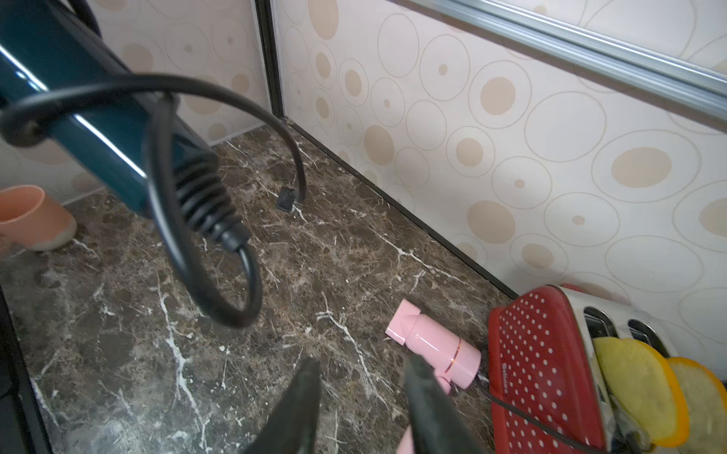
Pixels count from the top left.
Prompt: What distance separates the pink hair dryer near (x=450, y=355) from the camera?
(A) 42.9 cm (B) 124.9 cm (C) 213.1 cm (D) 73.2 cm
Response: A

Prompt: How far should you strafe to line up with the pink hair dryer near (x=450, y=355)?
(A) 14.7 cm right (B) 14.7 cm left
Response: A

